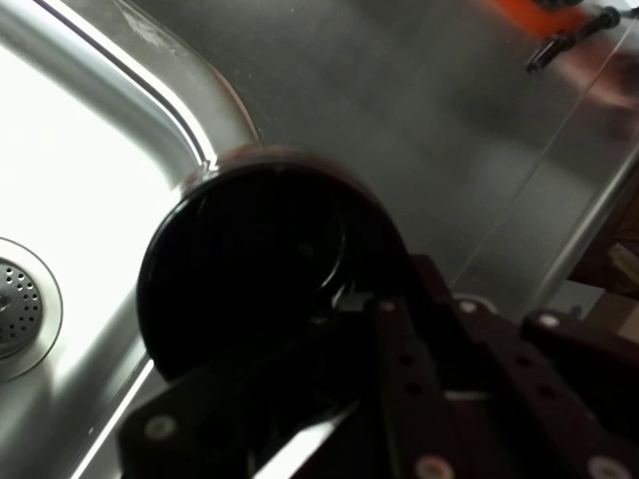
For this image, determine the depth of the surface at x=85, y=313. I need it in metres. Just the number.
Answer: 0.384
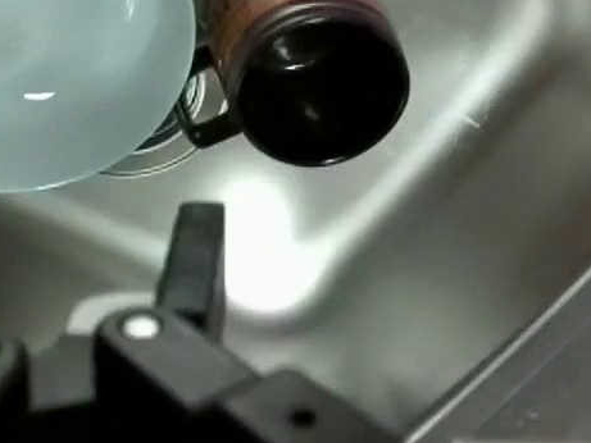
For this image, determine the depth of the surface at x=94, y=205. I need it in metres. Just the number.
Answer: 0.578
